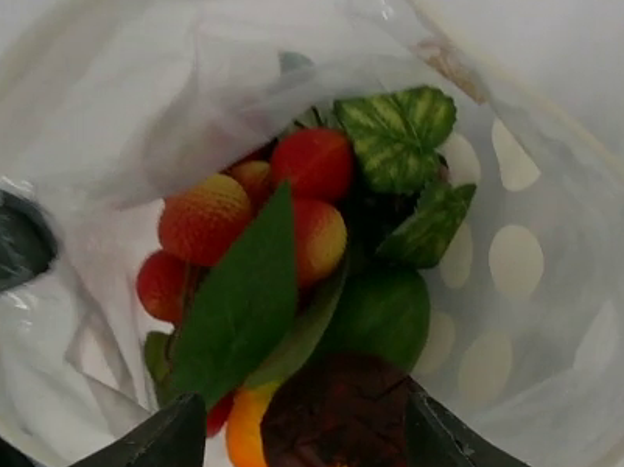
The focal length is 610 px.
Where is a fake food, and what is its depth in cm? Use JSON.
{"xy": [274, 287], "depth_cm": 21.2}
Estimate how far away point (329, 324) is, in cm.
24.5
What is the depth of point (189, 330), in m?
0.21
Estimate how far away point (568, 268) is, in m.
0.26
